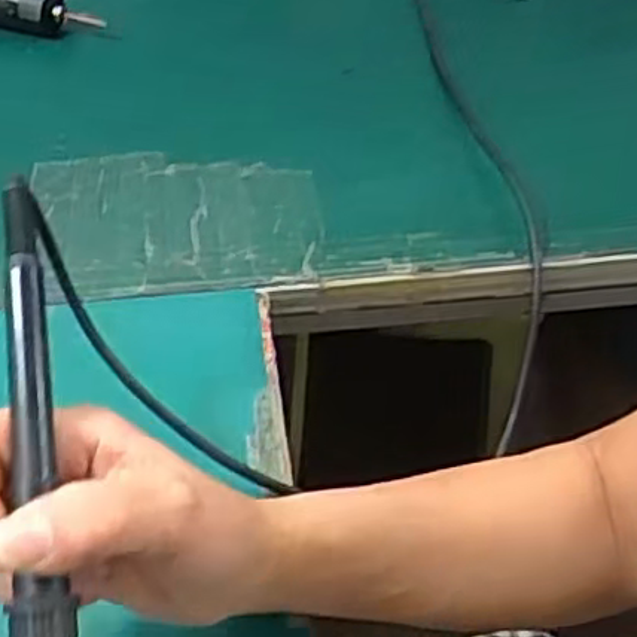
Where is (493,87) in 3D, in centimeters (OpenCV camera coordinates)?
(12.2, -16.3, 68.2)

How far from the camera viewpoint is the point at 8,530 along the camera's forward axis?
259 mm

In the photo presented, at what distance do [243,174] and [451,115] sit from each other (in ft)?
0.51

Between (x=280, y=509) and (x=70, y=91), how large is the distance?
461mm

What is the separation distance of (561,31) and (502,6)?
47mm

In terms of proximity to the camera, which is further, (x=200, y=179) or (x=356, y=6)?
(x=356, y=6)

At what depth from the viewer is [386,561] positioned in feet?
1.15

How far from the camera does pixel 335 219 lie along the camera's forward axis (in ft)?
1.79

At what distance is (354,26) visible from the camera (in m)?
0.71

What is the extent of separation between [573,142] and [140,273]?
1.039 feet

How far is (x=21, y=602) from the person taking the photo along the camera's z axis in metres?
0.26

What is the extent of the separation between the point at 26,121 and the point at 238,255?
249mm

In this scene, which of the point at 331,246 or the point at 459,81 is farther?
the point at 459,81

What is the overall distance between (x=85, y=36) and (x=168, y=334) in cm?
30.9

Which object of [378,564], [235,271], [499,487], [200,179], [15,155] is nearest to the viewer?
[378,564]

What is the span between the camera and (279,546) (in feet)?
1.07

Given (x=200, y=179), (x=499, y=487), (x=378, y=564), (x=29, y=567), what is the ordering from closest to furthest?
(x=29, y=567)
(x=378, y=564)
(x=499, y=487)
(x=200, y=179)

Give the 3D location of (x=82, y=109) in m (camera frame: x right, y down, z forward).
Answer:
(-0.174, -0.154, 0.684)

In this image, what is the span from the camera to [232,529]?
303mm

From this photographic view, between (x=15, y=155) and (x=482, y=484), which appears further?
(x=15, y=155)

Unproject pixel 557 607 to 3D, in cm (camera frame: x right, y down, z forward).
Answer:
(9.7, 11.9, 40.5)

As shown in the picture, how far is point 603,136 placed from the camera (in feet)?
2.16

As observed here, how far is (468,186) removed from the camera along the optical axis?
56.4cm
